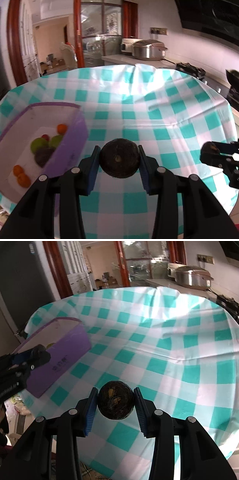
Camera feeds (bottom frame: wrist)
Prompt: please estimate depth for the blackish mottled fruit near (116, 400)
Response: 10.4 centimetres

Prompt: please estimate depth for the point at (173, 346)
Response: 36.8 centimetres

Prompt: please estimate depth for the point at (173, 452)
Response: 4.0 centimetres

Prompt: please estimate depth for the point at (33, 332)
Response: 43.7 centimetres

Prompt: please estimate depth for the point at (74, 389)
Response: 31.4 centimetres

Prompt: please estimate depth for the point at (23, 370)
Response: 10.0 centimetres

